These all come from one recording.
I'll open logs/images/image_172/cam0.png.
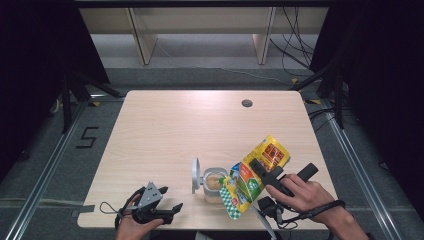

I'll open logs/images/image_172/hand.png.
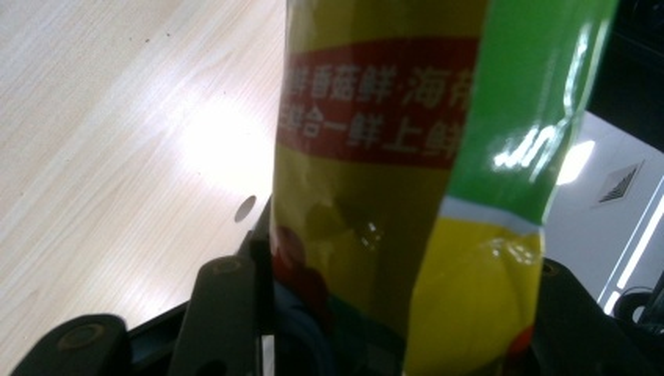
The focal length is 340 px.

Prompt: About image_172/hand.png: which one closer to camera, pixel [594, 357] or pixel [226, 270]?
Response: pixel [594, 357]

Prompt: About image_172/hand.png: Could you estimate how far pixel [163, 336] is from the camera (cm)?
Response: 7.3

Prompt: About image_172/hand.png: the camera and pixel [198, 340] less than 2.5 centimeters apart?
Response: No

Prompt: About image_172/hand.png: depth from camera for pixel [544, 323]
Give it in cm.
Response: 6.1

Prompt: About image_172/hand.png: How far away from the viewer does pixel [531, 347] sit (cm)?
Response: 6.1

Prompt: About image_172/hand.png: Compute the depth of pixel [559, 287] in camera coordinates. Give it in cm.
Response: 7.0

